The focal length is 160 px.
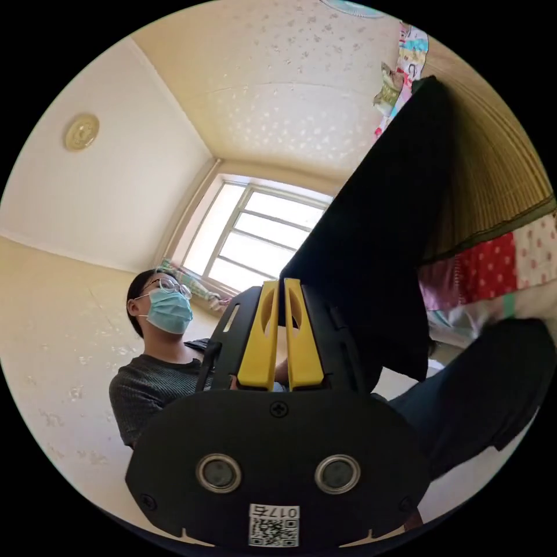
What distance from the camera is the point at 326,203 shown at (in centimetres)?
193.5

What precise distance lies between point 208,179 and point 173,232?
3.275 ft

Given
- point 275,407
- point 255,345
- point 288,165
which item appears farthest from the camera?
point 288,165

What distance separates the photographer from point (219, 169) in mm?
2125

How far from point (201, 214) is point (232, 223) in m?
0.621

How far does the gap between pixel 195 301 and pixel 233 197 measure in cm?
166.6

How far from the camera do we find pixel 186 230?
7.125 ft

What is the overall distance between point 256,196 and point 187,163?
1.202m

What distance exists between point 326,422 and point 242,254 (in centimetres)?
220.8

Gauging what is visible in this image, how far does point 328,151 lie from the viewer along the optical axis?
1.368 metres

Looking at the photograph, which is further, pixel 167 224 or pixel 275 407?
pixel 167 224

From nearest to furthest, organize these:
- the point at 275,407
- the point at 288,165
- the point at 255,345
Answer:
the point at 275,407, the point at 255,345, the point at 288,165

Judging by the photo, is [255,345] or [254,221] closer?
[255,345]

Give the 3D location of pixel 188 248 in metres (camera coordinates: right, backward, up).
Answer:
(-1.440, -2.351, 0.600)

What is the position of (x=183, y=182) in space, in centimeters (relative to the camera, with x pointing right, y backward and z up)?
(-143.4, -192.7, 155.7)

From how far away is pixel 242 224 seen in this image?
7.207 feet

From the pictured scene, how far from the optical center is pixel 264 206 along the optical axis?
216.8 cm

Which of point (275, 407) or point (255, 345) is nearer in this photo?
point (275, 407)

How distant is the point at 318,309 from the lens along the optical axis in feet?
0.294

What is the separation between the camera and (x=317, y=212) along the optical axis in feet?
6.634

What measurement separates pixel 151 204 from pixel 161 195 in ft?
0.619

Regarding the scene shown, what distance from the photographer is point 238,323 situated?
8.2cm

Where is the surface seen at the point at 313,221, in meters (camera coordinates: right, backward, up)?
(0.459, -2.007, 0.830)
